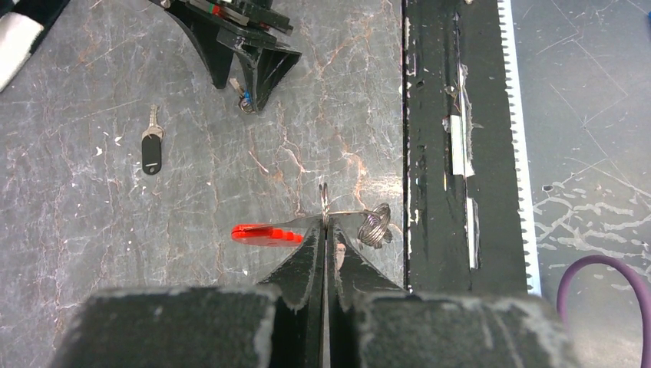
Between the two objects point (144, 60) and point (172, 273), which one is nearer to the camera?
point (172, 273)

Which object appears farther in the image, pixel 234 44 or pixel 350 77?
pixel 350 77

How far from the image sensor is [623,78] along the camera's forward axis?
370mm

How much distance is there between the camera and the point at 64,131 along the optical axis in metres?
0.391

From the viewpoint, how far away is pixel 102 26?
1.405 feet

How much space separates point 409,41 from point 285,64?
0.528ft

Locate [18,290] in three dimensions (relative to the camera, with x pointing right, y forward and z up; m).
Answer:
(-0.329, 0.346, -0.111)

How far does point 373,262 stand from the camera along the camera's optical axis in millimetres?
335

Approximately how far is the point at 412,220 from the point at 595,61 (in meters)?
0.285

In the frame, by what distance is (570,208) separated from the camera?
335 millimetres

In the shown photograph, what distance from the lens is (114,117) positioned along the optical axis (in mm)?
393

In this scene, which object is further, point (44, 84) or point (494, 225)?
point (44, 84)

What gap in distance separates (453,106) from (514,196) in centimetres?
11.7

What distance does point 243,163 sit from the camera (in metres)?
0.370

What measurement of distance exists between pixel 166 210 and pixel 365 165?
0.725ft

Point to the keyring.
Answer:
[374, 227]

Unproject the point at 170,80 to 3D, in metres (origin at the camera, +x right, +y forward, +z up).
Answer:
(-0.196, 0.402, 0.128)

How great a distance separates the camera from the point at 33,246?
0.357m
